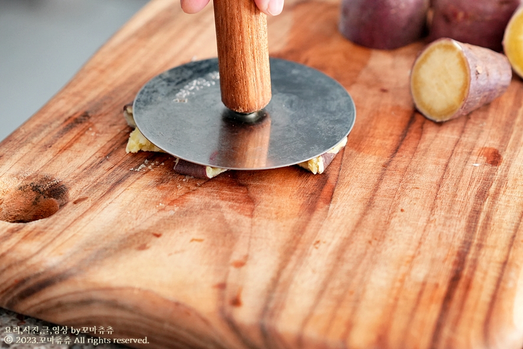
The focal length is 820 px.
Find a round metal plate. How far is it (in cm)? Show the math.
Position in the image: (239, 136)
Endpoints: (134, 115), (354, 118)
Size in pixels = √((354 - 134)² + (118 - 115)²) = 220 px
Real size ≈ 10.0 cm
Depth = focal length × real size / size in pixels = 820 × 10.0 / 220 = 37.3 cm
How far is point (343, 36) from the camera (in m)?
0.48
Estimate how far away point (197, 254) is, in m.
0.32
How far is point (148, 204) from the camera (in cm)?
34.5
